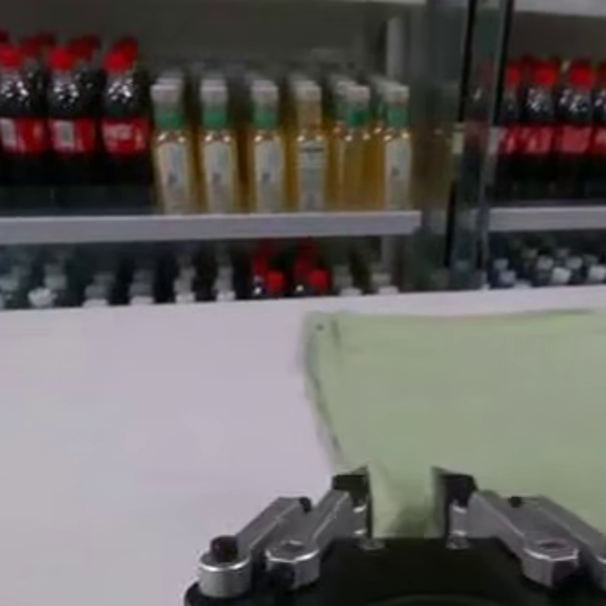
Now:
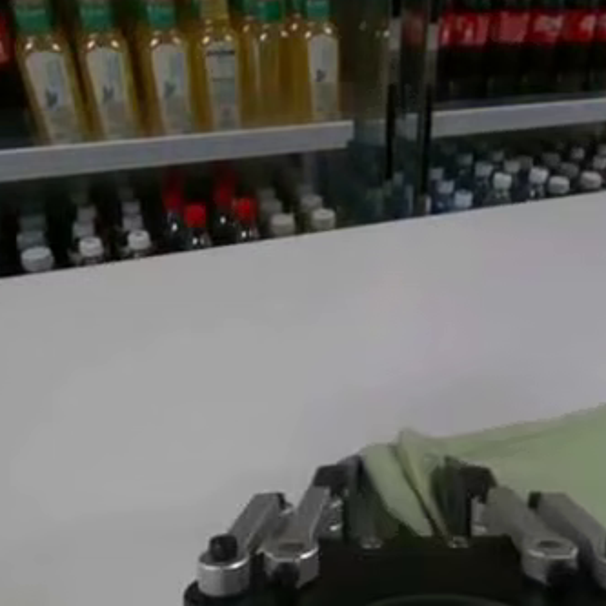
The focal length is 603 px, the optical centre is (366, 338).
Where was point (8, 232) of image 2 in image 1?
[123, 281]
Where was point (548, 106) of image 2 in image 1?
out of view
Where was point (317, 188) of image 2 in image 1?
[392, 270]
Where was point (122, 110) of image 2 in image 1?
[226, 191]
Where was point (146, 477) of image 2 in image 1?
[166, 434]
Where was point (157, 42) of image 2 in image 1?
[260, 139]
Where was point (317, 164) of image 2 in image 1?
[394, 250]
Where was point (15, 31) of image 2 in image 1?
[153, 127]
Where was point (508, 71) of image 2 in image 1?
[570, 177]
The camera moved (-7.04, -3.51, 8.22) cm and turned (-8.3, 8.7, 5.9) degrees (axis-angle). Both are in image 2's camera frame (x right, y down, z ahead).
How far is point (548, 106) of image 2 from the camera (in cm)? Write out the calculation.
In image 1: out of view, so can't triangulate
Depth by eye ≈ 102.6 cm
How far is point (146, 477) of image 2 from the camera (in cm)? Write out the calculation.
In image 1: (166, 434)
Lens distortion: small
Without the rotation = (166, 434) rotated by (8.3, -8.7, -5.9) degrees = (69, 375)
Shift in y = 375 - 477 = -102 px
Pixels from centre = 375 - 338 = 37 px
Depth = (focal length × move down - pixels from centre × move ahead) / shift = (603 × (-3.51) - 37 × 8.22) / (-102) = (-2116.53 - 304.14) / (-102) = -2420.67 / (-102) = 23.7 cm
